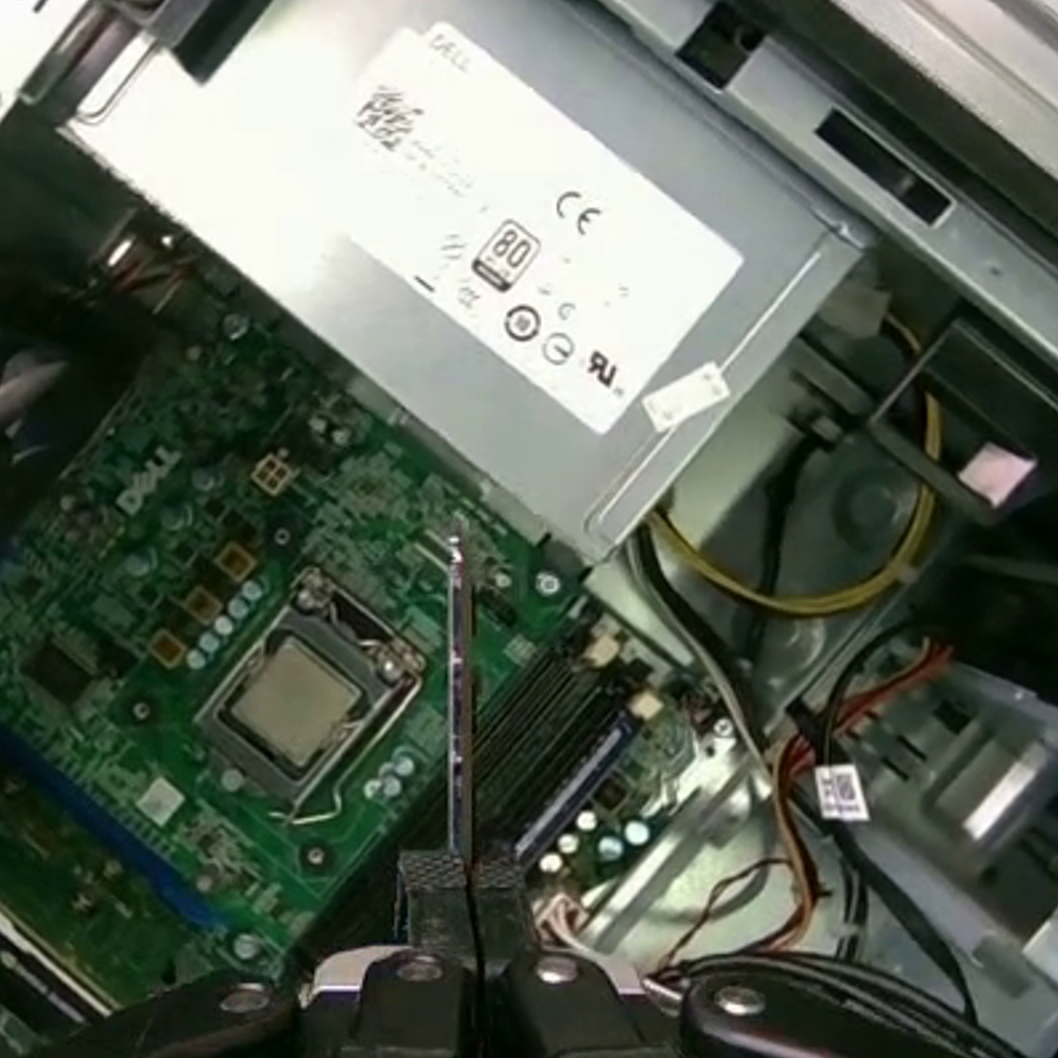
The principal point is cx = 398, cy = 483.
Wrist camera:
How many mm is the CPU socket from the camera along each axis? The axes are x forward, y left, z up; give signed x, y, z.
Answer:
(340, 23, -63)
